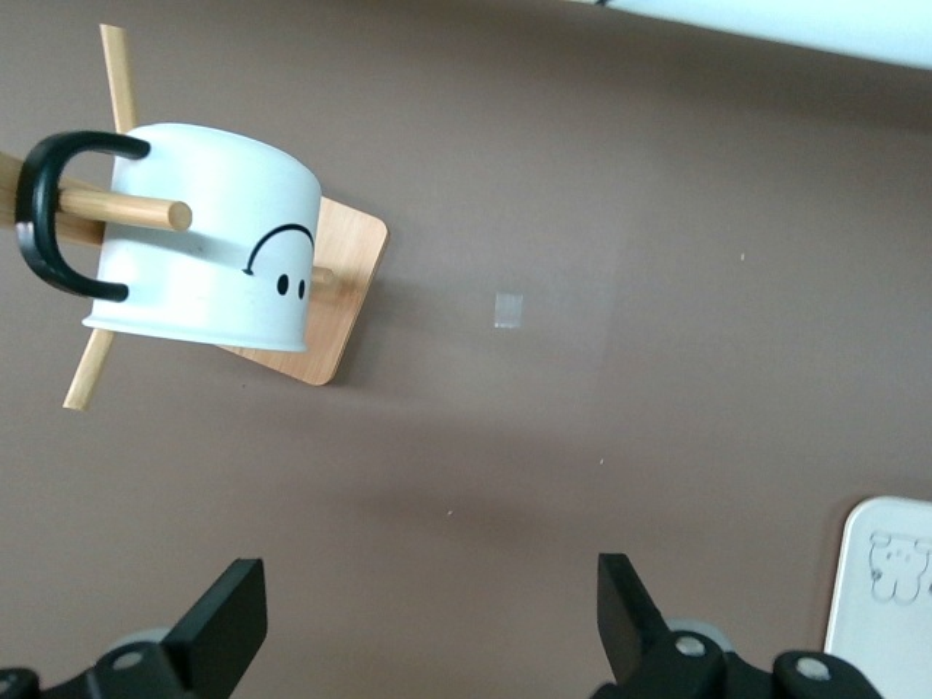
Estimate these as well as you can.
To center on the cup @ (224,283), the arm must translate left.
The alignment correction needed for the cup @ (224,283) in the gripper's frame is 3.6 inches to the left and 3.4 inches up.
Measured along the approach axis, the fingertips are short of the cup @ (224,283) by 3.0 inches.
